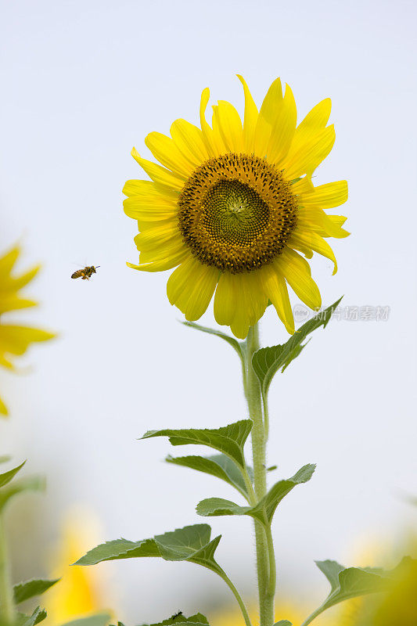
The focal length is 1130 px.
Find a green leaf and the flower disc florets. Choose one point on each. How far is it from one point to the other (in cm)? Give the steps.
Green leaf: at (162, 547), depth: about 55.6 cm
Flower disc florets: at (237, 213), depth: about 61.0 cm
Difference in the image plane: about 17.3 cm
Depth difference = 61.0 - 55.6 = 5.4 cm
Distance = sqrt(difference in the image plane^2 + depth difference^2) = sqrt(17.3^2 + 5.4^2) = 18.1 cm
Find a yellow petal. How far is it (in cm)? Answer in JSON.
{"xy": [267, 118], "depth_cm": 57.7}
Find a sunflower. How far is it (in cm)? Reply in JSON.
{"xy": [238, 207], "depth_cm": 61.1}
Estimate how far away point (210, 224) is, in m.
0.604
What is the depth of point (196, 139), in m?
0.590
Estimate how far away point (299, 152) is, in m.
0.584
